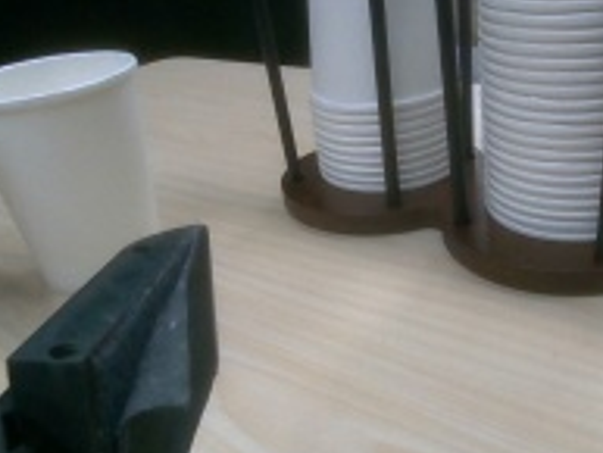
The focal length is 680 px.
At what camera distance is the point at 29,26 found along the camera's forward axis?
1285 mm

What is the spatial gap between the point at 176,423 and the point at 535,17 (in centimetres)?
20.1

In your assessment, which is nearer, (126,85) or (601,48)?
(601,48)

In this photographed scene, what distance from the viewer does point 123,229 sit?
12.14 inches

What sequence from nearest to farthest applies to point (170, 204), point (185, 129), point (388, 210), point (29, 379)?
1. point (29, 379)
2. point (388, 210)
3. point (170, 204)
4. point (185, 129)

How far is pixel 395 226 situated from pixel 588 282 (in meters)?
0.10

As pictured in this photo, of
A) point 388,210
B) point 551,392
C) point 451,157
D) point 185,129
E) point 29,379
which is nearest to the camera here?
point 29,379

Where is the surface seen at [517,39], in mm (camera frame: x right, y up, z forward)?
(78, 68, 236)

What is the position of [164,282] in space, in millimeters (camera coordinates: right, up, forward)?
(-16, -7, 85)

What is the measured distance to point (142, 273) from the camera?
8.5 cm

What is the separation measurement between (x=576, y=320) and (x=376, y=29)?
5.53 inches

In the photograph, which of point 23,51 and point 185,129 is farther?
point 23,51

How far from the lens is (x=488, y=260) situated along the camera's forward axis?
262 mm

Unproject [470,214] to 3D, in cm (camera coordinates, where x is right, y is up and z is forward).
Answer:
(7.3, 0.5, 28.5)

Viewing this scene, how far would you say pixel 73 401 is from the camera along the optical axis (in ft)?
0.22

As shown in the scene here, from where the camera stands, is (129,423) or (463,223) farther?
(463,223)

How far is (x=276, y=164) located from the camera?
41.8 cm

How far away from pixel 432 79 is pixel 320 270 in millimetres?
101

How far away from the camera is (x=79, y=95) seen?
0.27m

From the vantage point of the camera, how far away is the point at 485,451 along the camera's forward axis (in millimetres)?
190

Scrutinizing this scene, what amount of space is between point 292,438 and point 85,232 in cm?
14.1

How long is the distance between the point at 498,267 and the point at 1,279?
0.23 m

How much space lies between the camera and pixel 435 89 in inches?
12.16
